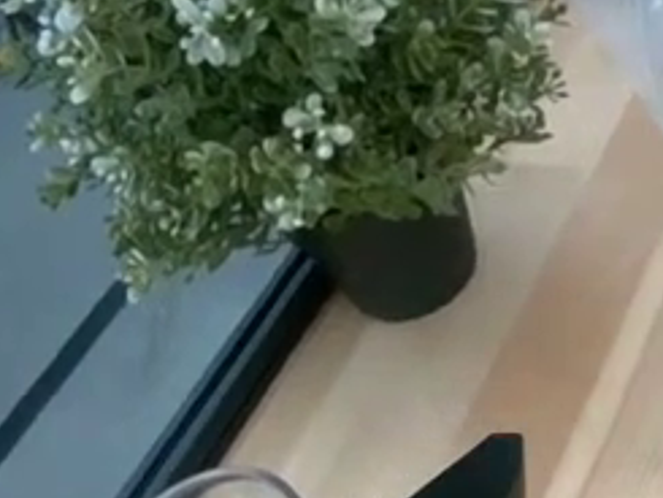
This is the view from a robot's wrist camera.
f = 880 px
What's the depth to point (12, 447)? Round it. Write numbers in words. One hundred ninety-one centimetres
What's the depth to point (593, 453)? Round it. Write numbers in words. Thirty-one centimetres
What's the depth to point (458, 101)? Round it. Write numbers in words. Twenty-nine centimetres
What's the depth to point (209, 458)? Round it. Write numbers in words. Thirty-nine centimetres
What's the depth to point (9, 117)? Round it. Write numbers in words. Two hundred ninety-five centimetres
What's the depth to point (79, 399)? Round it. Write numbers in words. One hundred ninety-two centimetres
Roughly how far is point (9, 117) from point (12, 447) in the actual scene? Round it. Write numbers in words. One hundred thirty-four centimetres
